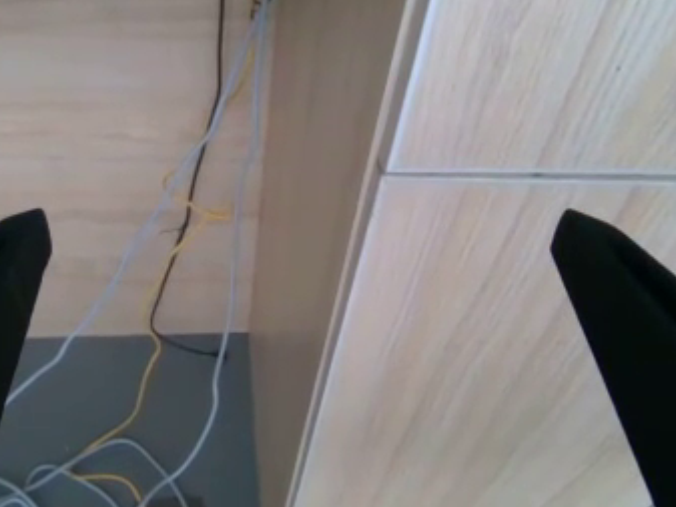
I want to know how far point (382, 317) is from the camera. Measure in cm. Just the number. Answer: 47.5
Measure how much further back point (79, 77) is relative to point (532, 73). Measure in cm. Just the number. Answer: 48.2
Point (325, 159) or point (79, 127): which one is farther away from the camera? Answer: point (79, 127)
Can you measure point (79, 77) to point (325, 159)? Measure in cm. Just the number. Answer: 48.3
